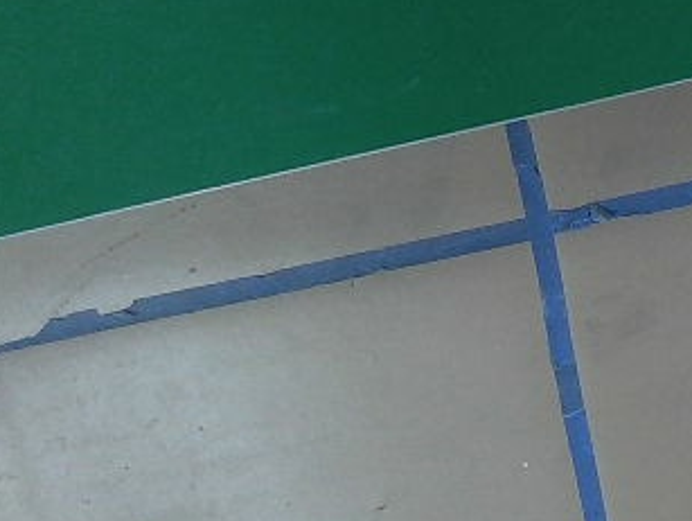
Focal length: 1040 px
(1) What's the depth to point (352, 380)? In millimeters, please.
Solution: 455 millimeters
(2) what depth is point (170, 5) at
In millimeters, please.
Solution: 370 millimeters
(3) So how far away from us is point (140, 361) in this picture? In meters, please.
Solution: 0.462 meters
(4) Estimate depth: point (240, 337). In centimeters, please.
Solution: 45.6 centimeters
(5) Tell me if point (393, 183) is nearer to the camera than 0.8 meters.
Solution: yes
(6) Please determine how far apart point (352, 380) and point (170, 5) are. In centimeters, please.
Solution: 17.3 centimeters
